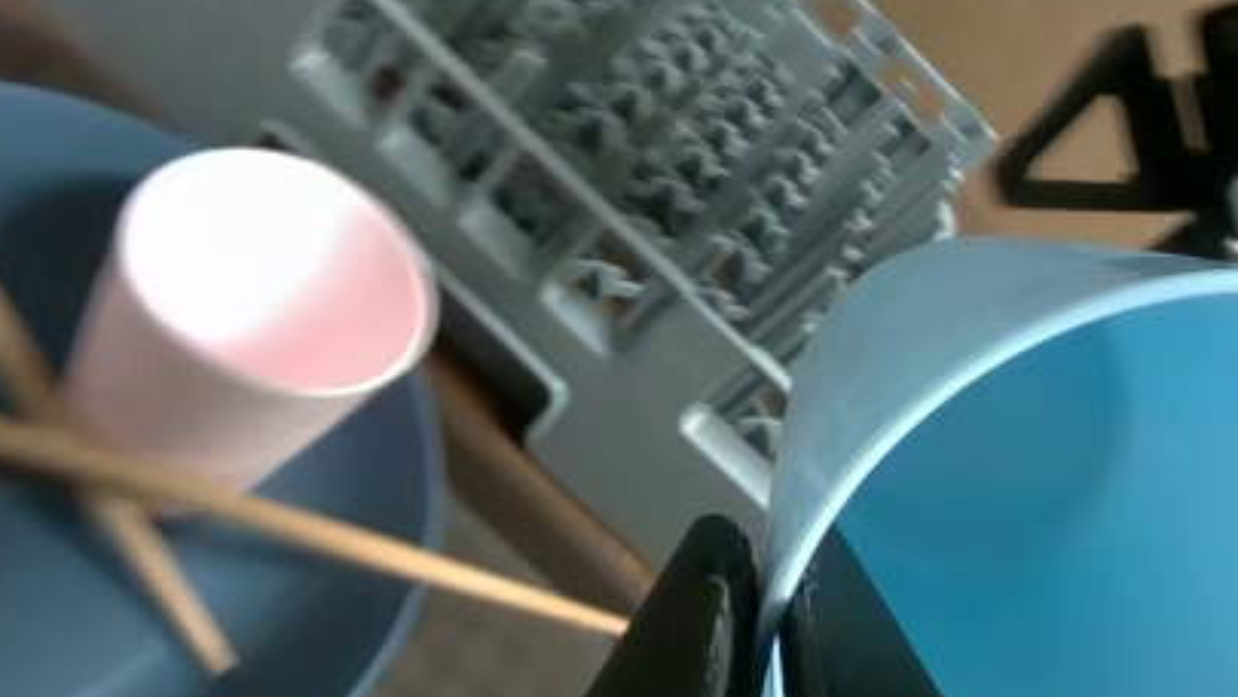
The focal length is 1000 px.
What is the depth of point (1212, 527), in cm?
12.9
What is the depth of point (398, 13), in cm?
33.5
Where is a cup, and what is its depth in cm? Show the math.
Position in the image: (264, 304)
Edge pixels: (201, 476), (317, 164)
Span in the image = √((317 - 201)² + (476 - 164)²) = 333 px
Physical span ≈ 8.6 cm
Distance = focal length · physical span / span in the image = 1000 · 8.6 / 333 = 25.8 cm
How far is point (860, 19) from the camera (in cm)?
78.0
